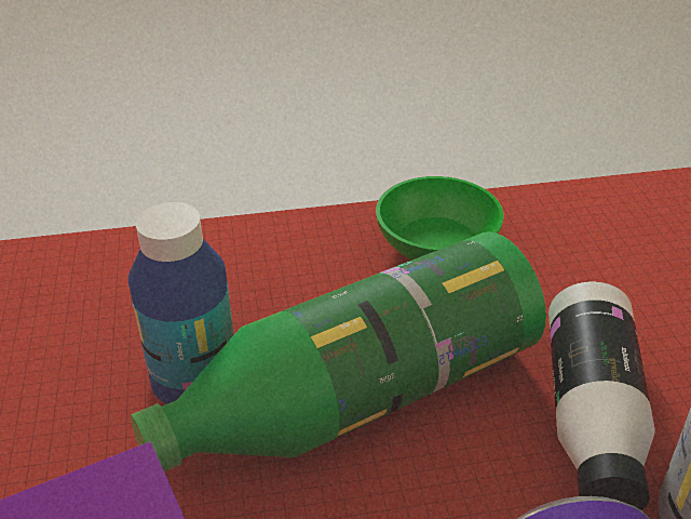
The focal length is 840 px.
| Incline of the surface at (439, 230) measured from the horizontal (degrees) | 0 |
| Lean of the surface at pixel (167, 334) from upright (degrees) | 0 |
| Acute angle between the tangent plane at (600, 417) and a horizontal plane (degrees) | 28 |
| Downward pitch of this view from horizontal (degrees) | 39 |
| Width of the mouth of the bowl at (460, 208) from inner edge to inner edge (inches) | 3 |
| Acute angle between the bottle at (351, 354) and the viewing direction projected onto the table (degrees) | 60 |
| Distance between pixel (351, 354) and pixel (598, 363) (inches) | 5 |
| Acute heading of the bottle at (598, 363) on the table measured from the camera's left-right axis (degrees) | 82 |
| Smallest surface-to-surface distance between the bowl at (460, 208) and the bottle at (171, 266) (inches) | 5 |
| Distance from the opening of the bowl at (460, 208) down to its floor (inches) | 1 |
